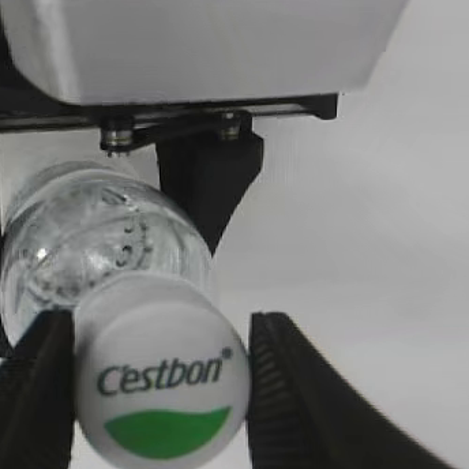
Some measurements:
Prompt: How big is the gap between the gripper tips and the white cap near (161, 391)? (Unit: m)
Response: 0.012 m

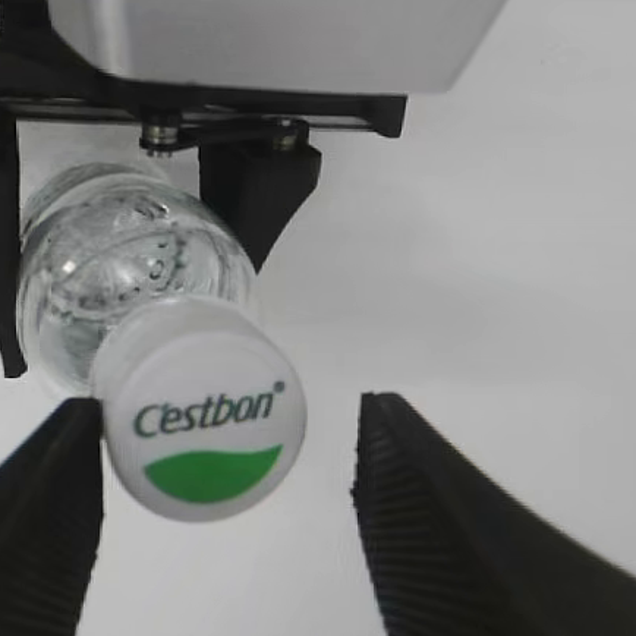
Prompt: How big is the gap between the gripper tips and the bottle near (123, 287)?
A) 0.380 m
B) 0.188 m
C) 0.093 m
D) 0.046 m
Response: D)

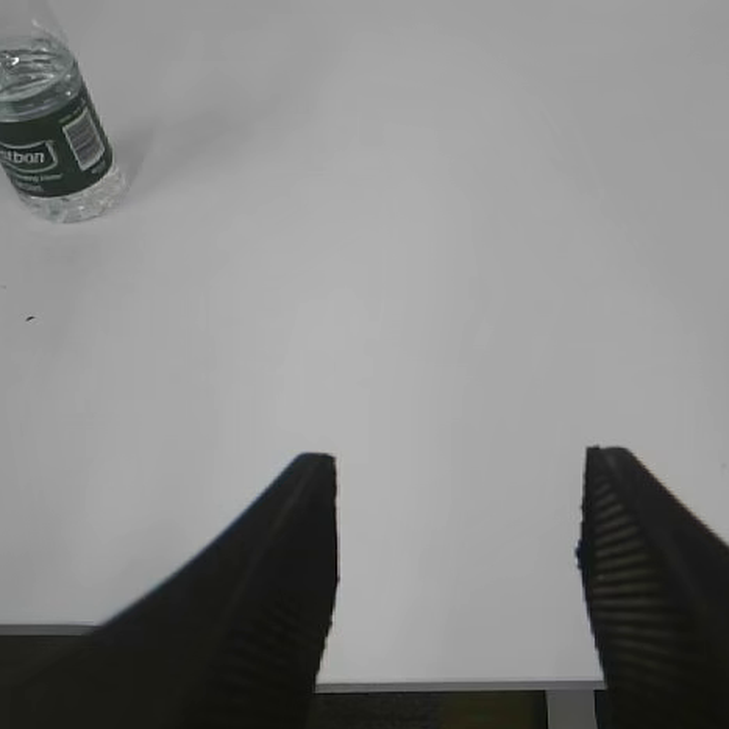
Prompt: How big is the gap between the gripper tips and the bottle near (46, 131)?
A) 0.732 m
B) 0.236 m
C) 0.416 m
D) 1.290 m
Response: C)

